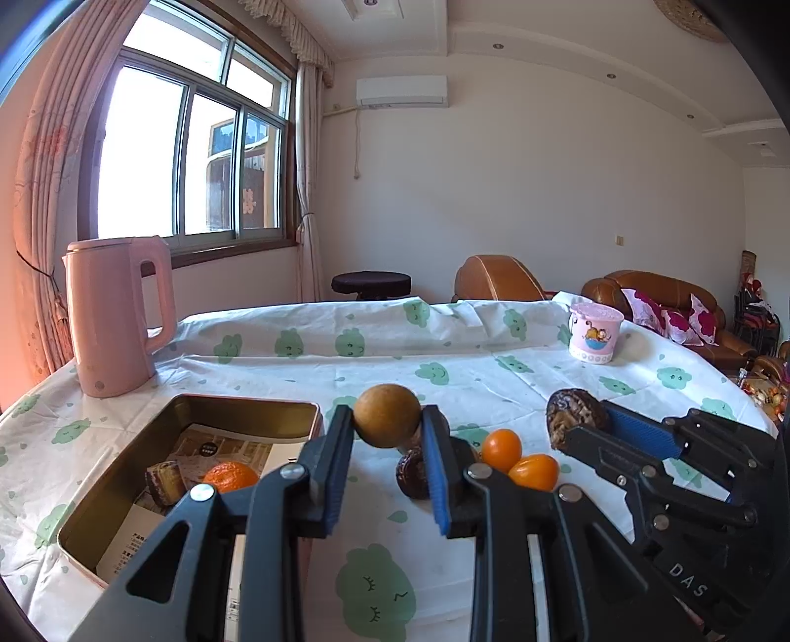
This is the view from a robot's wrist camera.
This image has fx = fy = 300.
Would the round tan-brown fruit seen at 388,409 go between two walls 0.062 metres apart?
Yes.
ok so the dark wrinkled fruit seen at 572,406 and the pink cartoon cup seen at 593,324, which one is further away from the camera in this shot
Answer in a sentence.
The pink cartoon cup is the more distant one.
